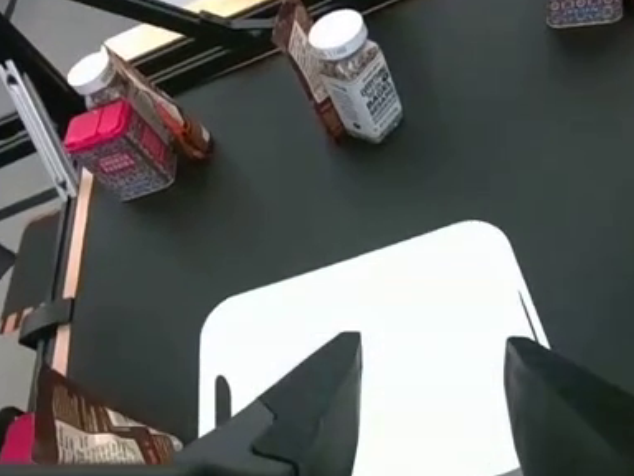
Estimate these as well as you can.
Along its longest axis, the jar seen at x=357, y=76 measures 110 millimetres.
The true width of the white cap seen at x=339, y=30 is 42 millimetres.
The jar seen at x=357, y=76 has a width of 53 millimetres.
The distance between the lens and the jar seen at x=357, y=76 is 425 millimetres.
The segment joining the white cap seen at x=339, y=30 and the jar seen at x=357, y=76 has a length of 37 millimetres.
